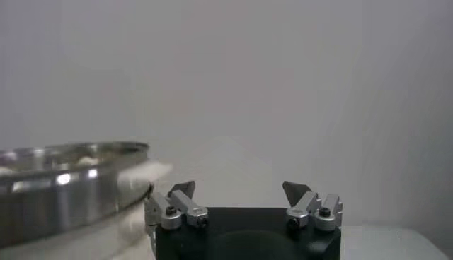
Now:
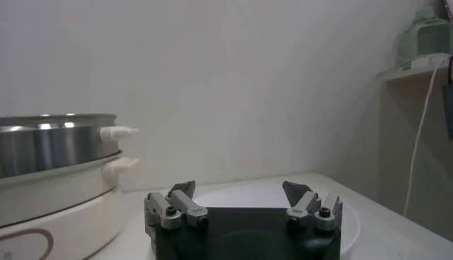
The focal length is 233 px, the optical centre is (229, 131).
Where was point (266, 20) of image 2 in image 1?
[359, 16]
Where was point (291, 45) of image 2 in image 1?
[396, 51]
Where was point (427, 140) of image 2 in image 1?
out of view
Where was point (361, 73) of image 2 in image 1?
out of view
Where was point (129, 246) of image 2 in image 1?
out of view
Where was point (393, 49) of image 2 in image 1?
out of view
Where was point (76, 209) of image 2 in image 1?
out of view
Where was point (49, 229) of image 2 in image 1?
out of view
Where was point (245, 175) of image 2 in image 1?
hidden
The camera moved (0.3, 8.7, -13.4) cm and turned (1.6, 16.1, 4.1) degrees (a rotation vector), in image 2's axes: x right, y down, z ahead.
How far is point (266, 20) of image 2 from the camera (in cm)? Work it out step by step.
In image 1: (359, 16)
Lens distortion: small
Without the rotation = (359, 16) rotated by (-1.6, -16.1, -4.1) degrees = (275, 29)
Shift in x = 275 - 266 = 9 px, too small to triangulate
Depth ≈ 69.1 cm
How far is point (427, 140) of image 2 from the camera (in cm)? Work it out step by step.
In image 1: out of view, so can't triangulate
Depth ≈ 74.5 cm
